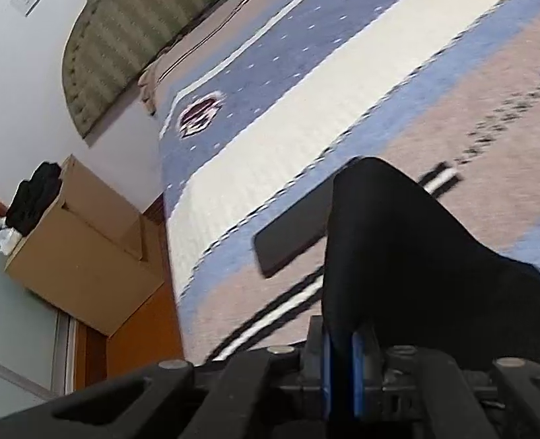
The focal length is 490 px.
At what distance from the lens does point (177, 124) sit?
103.0cm

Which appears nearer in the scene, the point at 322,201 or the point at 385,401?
the point at 385,401

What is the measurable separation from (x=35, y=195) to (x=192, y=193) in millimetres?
1050

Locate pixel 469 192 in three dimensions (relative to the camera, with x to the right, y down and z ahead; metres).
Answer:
(0.176, -0.024, 0.414)

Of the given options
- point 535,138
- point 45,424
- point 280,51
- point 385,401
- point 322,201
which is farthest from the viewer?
point 280,51

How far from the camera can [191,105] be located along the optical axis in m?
1.044

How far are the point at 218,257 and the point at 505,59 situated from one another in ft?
1.369

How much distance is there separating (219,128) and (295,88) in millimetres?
172

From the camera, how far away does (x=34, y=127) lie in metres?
1.775

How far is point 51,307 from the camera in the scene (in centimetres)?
182.6

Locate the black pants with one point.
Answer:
[394,249]

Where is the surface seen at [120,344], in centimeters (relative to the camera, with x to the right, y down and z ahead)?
(-56.2, 45.9, 174.1)

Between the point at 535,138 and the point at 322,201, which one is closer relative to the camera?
the point at 535,138

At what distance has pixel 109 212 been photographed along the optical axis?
1.792 metres

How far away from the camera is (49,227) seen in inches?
60.51

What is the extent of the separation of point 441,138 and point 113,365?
1.559 m

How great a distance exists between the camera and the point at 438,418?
0.215 ft

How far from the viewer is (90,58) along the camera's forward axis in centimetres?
165.4
